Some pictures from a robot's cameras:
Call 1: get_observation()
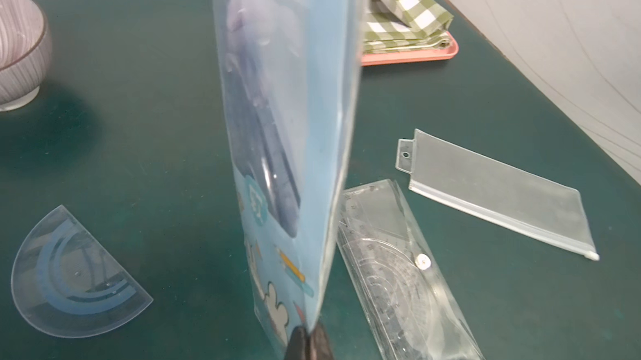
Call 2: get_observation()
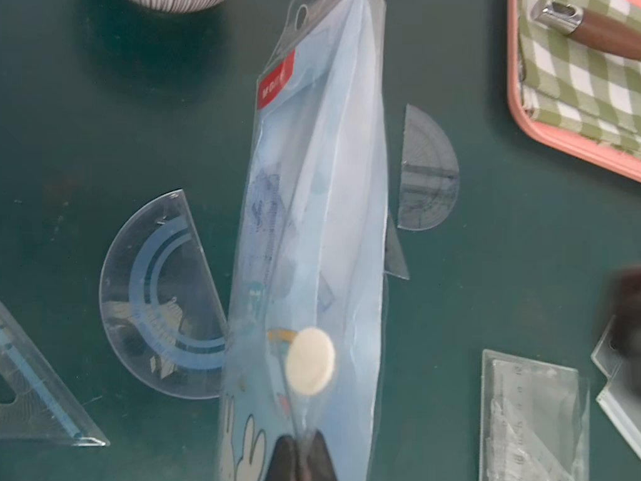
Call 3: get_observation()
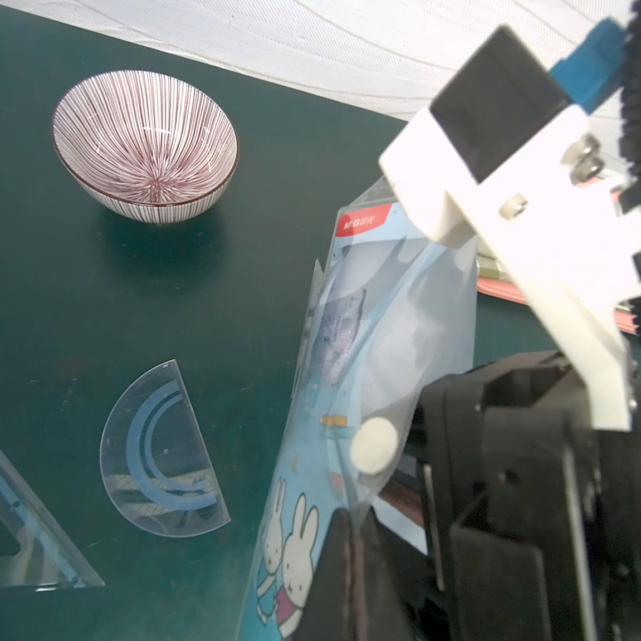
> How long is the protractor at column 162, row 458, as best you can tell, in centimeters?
9.2 centimeters.
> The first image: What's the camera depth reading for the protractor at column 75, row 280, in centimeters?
19.7 centimeters.
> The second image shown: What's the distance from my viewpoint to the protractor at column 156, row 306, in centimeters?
21.7 centimeters.
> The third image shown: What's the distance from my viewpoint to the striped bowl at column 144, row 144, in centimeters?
29.1 centimeters.
